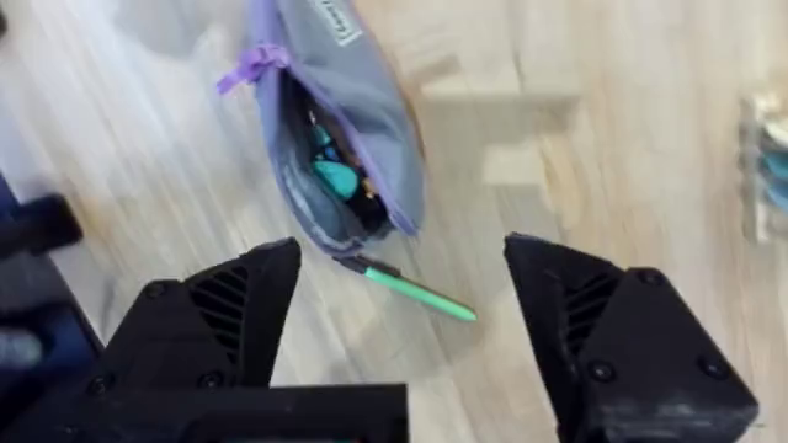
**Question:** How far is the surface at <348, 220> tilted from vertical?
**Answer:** 15 deg

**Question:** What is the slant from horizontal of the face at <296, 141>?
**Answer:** 82 deg

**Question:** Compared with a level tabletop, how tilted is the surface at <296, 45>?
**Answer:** 47 deg

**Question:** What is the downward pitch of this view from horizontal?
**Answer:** 73 deg

